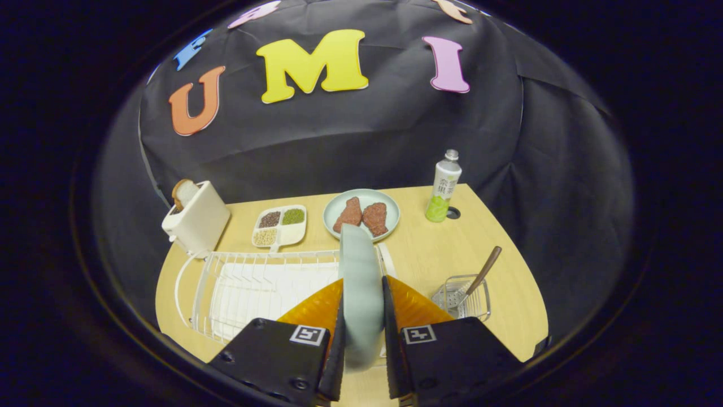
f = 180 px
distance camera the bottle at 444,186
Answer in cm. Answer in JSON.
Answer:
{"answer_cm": 39.3}
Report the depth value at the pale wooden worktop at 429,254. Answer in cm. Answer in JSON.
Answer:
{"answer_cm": 39.1}
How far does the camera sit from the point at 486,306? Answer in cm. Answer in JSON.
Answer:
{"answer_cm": 25.6}
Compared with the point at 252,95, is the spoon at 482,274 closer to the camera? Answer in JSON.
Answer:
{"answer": true}
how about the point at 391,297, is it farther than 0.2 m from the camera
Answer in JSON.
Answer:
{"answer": false}
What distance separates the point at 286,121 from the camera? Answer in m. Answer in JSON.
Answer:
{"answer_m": 0.492}
